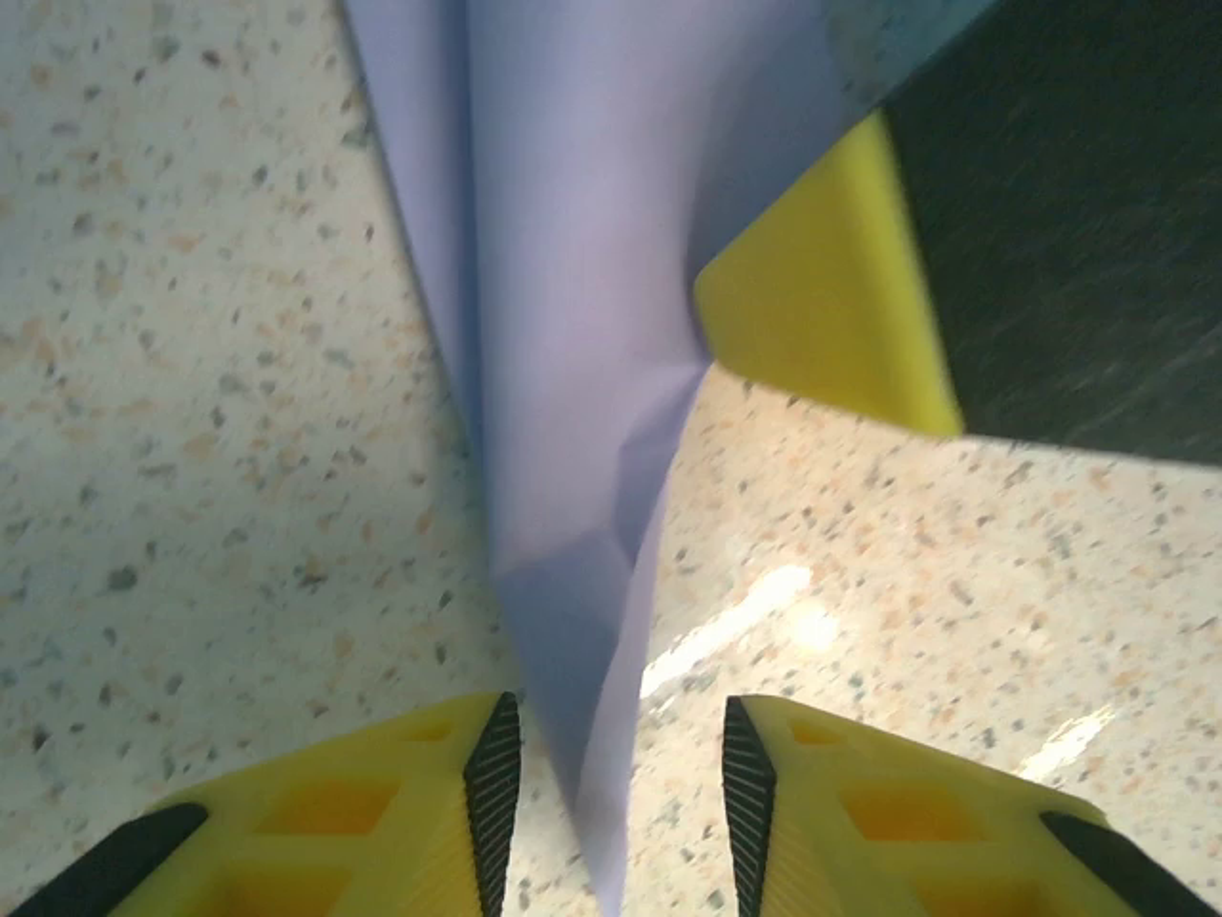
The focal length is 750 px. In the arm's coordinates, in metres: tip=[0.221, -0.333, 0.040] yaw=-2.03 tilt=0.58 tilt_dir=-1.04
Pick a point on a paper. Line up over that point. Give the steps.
Paper: pixel (579, 148)
Where the gripper would land: (564, 672)
Gap right in the picture ≈ 0.002 m
Gap up in the picture ≈ 0.084 m
Picture right, in the arm's axes = (cos(yaw), sin(yaw)) = (cos(-2.03), sin(-2.03)) = (-0.443, -0.896)
Picture up, in the arm's axes = (-sin(yaw), cos(yaw)) = (0.896, -0.443)
Move = gap right · picture right + gap up · picture up = 0.002 · (-0.443, -0.896) + 0.084 · (0.896, -0.443) = (0.074, -0.039) m
Goal = tip + move = (0.221, -0.333) + (0.074, -0.039) = (0.295, -0.372) m
Length of the move = √(0.074² + (-0.039)²) = 0.084 m
Lined up before moving (within 0.02 m)? 0.084 ≥ 0.02, so no
